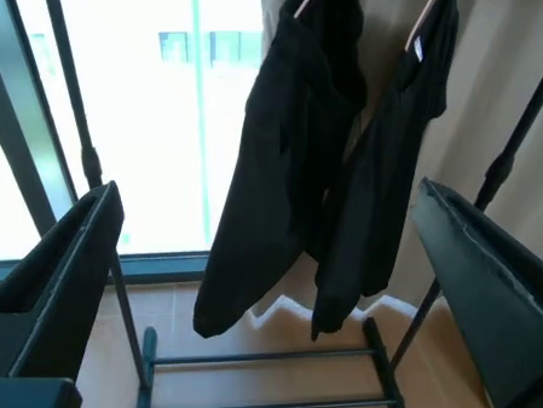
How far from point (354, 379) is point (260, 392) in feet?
0.998

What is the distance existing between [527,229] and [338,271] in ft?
1.973

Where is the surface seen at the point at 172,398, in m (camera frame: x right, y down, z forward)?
(-0.303, 0.593, 1.162)

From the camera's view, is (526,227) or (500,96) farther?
(526,227)

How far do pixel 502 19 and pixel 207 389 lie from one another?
116.6cm

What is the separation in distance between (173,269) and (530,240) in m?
1.123

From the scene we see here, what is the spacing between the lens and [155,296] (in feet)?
4.772

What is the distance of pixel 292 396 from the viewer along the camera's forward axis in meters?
1.197

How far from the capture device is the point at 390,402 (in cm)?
119.6

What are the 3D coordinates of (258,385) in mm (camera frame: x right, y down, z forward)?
(-44, 566, 1214)

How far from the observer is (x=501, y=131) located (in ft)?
2.590

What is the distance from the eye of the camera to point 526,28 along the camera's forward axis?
66.1 cm

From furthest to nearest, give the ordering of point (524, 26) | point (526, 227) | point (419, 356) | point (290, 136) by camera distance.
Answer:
point (419, 356)
point (526, 227)
point (524, 26)
point (290, 136)

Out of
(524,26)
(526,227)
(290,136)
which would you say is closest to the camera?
(290,136)

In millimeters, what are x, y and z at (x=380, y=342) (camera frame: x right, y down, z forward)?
(362, 464, 1343)

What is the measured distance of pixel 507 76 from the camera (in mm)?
718

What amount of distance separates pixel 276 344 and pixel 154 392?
42.1 centimetres

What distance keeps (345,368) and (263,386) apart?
0.906ft

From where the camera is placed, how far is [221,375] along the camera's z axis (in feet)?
4.035

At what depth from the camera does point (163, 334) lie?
1.327m

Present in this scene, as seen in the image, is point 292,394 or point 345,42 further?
point 292,394

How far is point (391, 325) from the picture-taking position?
1.420 meters

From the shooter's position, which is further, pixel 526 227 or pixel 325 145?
pixel 526 227
